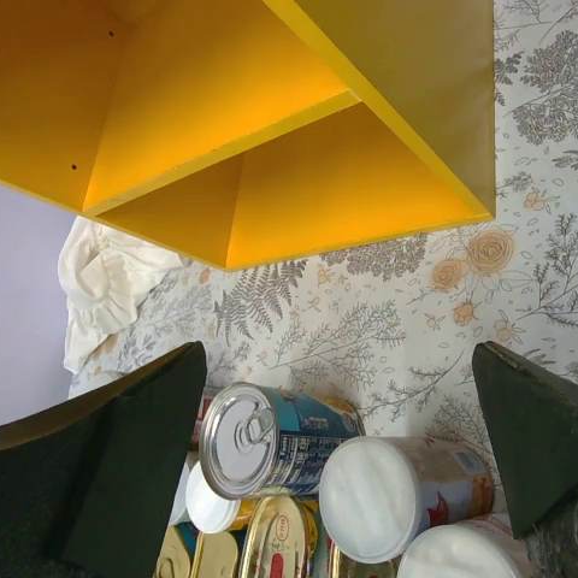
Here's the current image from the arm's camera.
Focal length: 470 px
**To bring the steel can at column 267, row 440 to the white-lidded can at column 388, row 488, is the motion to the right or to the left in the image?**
right

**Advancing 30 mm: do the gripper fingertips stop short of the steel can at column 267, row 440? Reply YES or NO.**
YES

